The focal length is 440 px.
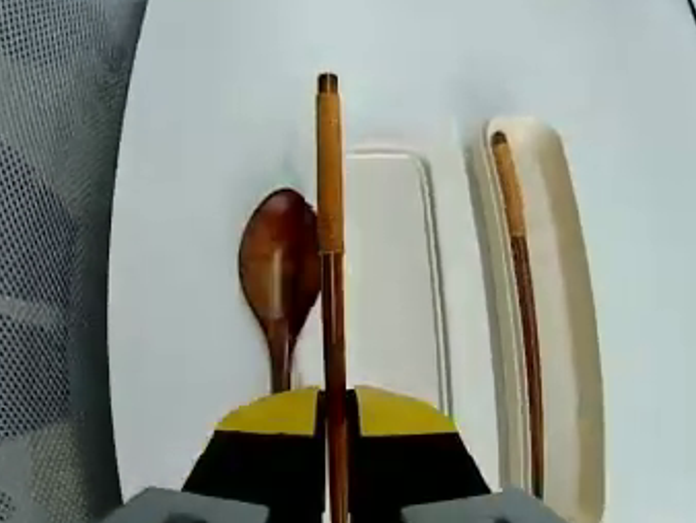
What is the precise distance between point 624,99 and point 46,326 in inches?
16.29

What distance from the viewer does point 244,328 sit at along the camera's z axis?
0.658 ft

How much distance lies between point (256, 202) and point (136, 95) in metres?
0.10

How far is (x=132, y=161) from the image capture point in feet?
0.68

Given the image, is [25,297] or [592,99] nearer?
[25,297]

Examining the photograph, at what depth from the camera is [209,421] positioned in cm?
18.9

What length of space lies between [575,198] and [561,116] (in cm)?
7.8

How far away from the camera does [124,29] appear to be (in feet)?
0.75

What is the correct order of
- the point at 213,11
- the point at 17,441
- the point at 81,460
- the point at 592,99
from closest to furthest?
1. the point at 17,441
2. the point at 81,460
3. the point at 213,11
4. the point at 592,99

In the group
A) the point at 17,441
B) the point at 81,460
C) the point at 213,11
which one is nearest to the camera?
the point at 17,441

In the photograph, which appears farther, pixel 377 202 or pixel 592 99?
pixel 592 99

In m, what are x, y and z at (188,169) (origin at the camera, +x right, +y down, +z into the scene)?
(-0.083, -0.046, 0.211)

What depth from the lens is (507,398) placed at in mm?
213

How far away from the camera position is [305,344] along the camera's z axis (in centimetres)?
20.3

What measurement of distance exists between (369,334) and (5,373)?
17.8 cm

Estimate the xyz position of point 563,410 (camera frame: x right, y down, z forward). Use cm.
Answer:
(11.7, 8.5, 21.0)

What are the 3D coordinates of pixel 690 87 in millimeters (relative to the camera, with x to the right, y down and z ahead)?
(339, -151, 302)

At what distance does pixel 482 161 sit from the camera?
23.6 cm

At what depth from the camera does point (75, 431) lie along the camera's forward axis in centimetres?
19.1

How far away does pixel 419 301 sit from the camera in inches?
8.50

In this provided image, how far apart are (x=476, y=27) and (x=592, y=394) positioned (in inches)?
9.67

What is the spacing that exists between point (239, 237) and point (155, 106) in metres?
0.09

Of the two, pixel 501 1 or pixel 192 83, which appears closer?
pixel 192 83
